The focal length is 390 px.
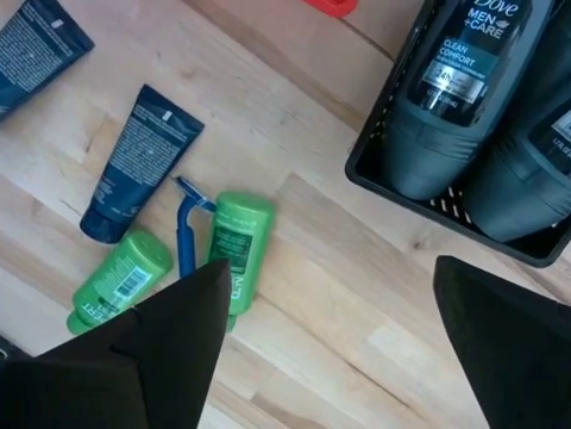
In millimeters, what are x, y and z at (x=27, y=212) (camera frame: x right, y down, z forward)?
(-194, -1, 300)

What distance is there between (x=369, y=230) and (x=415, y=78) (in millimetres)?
112

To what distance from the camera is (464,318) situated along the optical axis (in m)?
0.099

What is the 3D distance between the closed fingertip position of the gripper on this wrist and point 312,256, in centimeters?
15.7

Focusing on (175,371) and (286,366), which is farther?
(286,366)

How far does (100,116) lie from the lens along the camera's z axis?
26.3 centimetres

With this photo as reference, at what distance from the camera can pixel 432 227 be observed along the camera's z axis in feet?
0.796

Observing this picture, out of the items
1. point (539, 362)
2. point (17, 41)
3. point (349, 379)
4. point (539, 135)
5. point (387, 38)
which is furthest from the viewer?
point (349, 379)

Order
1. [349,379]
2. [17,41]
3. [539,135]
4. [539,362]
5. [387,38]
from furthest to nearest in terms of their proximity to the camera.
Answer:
[349,379] → [17,41] → [387,38] → [539,135] → [539,362]

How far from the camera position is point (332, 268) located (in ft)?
0.870

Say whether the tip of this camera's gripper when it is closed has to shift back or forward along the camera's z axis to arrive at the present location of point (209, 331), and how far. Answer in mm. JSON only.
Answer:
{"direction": "back", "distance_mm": 19}

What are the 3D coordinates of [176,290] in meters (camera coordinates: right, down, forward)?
(-0.023, 0.016, 0.085)

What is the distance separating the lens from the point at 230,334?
299mm

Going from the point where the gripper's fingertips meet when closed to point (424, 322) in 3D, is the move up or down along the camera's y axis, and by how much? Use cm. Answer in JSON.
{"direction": "down", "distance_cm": 5.7}

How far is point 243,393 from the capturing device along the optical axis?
0.315 meters

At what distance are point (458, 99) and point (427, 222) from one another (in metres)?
0.105

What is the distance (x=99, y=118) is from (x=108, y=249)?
96 mm

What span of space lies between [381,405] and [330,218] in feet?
0.510

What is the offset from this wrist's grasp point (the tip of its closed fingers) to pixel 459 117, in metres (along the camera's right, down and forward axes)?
(0.055, -0.058, 0.046)

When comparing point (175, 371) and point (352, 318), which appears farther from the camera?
point (352, 318)

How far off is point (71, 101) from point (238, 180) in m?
0.123

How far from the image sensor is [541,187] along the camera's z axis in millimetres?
156

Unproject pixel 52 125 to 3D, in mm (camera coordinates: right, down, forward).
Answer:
(-159, -61, 272)

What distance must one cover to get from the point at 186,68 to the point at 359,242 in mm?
156

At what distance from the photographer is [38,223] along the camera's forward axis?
301mm

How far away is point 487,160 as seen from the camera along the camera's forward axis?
0.173 metres

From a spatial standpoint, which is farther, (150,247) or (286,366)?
(286,366)
